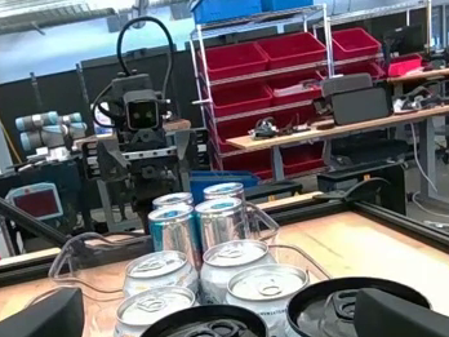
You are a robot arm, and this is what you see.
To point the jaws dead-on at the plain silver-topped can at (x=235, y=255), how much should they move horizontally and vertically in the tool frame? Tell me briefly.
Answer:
Shift 3.3 cm right and 8.4 cm down.
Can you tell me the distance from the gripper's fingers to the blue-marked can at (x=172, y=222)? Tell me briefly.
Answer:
Around 35.4 cm, I'd say.
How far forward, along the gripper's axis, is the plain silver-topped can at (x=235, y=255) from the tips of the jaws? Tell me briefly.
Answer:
Around 21.9 cm to go.
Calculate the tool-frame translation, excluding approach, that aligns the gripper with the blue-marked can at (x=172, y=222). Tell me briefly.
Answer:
Shift 2.2 cm left and 9.9 cm down.
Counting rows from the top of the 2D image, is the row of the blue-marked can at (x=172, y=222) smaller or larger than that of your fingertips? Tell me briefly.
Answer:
The row number is smaller for the blue-marked can at (x=172, y=222).
